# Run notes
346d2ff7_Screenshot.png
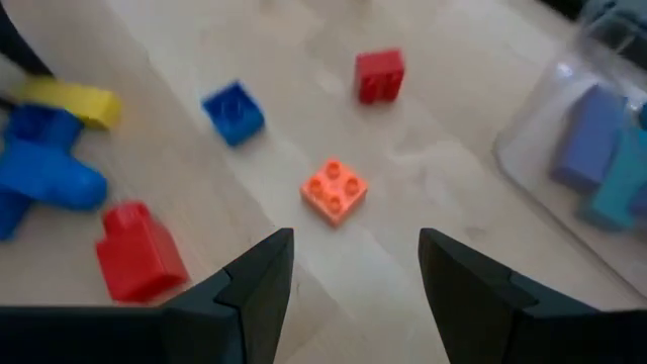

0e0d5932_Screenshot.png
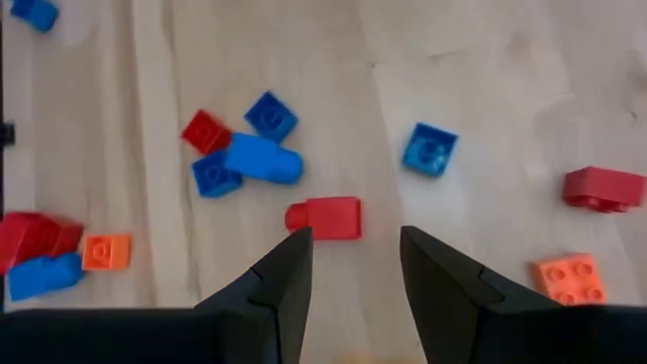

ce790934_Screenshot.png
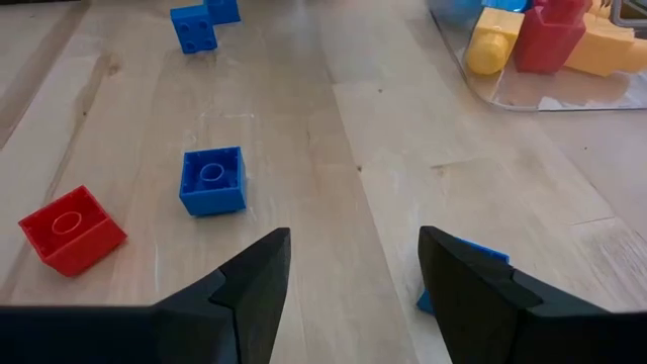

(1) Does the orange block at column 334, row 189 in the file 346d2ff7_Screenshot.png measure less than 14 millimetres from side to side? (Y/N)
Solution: N.
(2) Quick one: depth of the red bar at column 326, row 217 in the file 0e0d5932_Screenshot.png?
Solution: ~241 millimetres.
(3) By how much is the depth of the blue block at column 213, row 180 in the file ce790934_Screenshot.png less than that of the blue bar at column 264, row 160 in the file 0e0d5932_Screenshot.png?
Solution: 83 millimetres.
